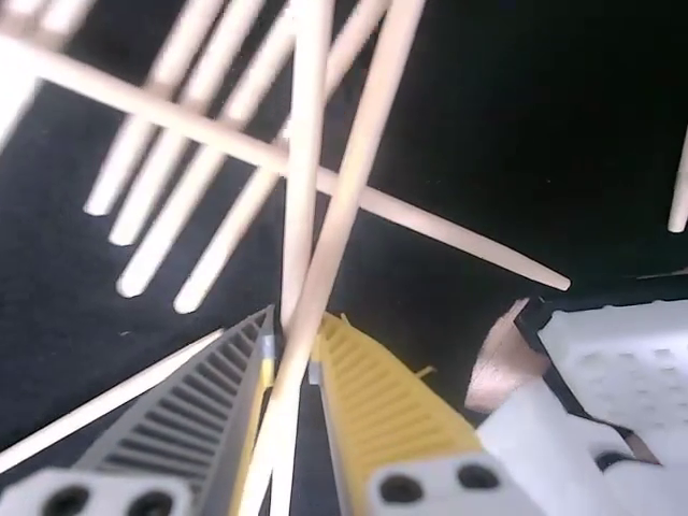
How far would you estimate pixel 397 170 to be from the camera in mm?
133

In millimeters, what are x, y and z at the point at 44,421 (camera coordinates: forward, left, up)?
(165, 97, -57)

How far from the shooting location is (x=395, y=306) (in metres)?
0.151

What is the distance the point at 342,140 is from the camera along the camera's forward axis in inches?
5.05

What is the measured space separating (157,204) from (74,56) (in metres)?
0.040

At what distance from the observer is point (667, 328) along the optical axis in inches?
5.58

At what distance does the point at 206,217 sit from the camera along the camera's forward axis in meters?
0.136

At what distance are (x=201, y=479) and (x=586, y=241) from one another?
122 mm

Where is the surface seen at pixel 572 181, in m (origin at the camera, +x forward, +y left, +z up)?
(0.135, -0.066, 0.019)

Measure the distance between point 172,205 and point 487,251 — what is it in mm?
90

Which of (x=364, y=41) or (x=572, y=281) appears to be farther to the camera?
(x=572, y=281)

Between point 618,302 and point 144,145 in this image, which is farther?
point 618,302

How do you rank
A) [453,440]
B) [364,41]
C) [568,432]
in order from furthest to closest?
1. [568,432]
2. [364,41]
3. [453,440]

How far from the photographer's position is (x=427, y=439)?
8.6 centimetres

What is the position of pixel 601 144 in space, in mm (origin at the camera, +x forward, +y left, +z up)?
(131, -72, 29)

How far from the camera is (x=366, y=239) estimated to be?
0.464 ft

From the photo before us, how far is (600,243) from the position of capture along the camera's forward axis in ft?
0.471

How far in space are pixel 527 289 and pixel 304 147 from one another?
0.284 ft

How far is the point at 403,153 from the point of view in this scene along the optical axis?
0.429 feet

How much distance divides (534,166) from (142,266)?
0.112m

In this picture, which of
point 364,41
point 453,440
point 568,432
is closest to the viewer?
point 453,440

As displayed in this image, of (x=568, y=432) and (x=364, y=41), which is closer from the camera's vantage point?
(x=364, y=41)

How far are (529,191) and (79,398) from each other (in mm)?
154
